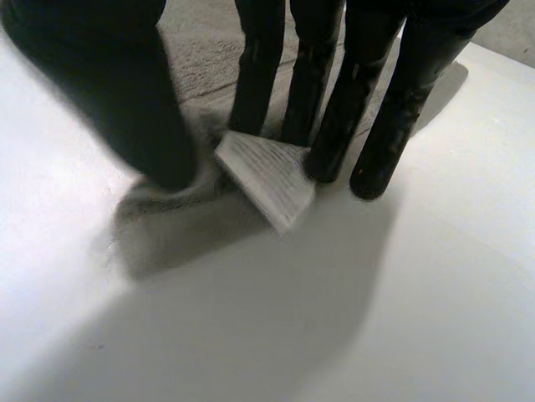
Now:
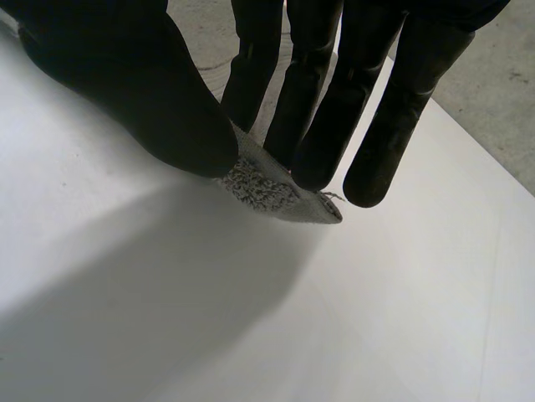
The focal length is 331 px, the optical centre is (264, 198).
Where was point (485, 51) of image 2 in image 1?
out of view
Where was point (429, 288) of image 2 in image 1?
out of view
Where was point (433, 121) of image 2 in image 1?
[502, 68]
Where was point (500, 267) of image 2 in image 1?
out of view
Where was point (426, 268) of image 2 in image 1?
out of view
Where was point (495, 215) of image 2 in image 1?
out of view
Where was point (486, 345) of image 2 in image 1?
out of view
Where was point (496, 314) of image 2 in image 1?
out of view
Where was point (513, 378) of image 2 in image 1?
out of view
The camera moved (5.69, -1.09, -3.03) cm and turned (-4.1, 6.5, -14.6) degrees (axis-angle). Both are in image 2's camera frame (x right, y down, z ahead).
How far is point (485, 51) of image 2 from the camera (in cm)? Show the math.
In image 1: out of view, so can't triangulate
Depth: about 53.7 cm
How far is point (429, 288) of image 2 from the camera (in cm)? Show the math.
In image 1: out of view, so can't triangulate
Depth: about 25.2 cm
